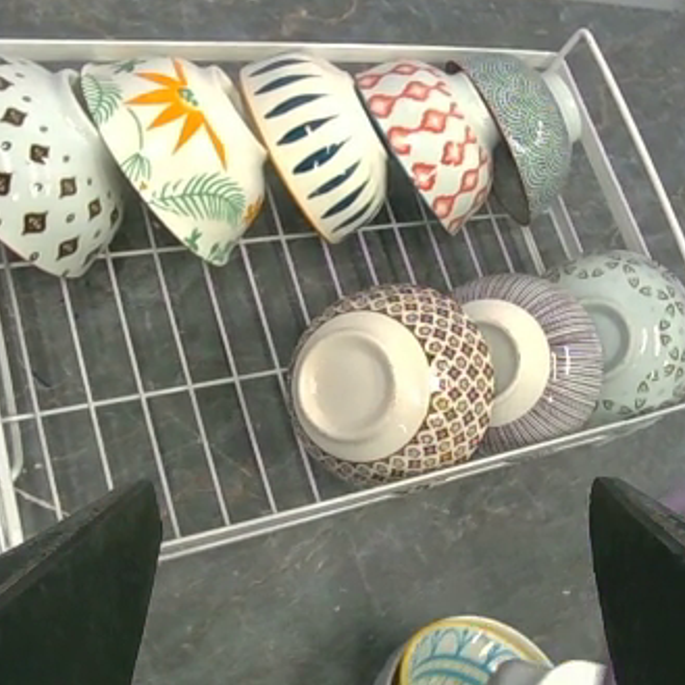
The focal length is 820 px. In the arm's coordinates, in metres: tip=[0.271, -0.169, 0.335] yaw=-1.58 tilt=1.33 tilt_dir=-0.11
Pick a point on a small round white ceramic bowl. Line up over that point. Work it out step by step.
Small round white ceramic bowl: pixel (317, 132)
Where the gripper would land: (142, 668)
Error right in the picture ≈ 0.042 m
Error up in the picture ≈ 0.255 m
Picture right, in the arm's axes = (cos(yaw), sin(yaw)) = (cos(-1.58), sin(-1.58)) = (-0.009, -1.000)
Picture up, in the arm's axes = (-sin(yaw), cos(yaw)) = (1.000, -0.009)
Move = error right × picture right + error up × picture up = 0.042 × (-0.009, -1.000) + 0.255 × (1.000, -0.009) = (0.255, -0.044) m
Target = tip + move = (0.271, -0.169) + (0.255, -0.044) = (0.526, -0.213) m
Length of the move = √(0.255² + (-0.044)²) = 0.259 m
Lined up to begin with (within 0.02 m)? 0.259 ≥ 0.02, so no
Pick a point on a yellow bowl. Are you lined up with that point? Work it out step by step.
Yellow bowl: pixel (450, 658)
Where the gripper would land: (142, 668)
Error right in the picture ≈ 0.150 m
Error up in the picture ≈ 0.005 m
Picture right, in the arm's axes = (cos(yaw), sin(yaw)) = (cos(-1.58), sin(-1.58)) = (-0.009, -1.000)
Picture up, in the arm's axes = (-sin(yaw), cos(yaw)) = (1.000, -0.009)
Move = error right × picture right + error up × picture up = 0.150 × (-0.009, -1.000) + 0.005 × (1.000, -0.009) = (0.004, -0.150) m
Target = tip + move = (0.271, -0.169) + (0.004, -0.150) = (0.275, -0.319) m
Length of the move = √(0.004² + (-0.150)²) = 0.150 m
Lined up (within 0.02 m)? 0.150 ≥ 0.02, so no
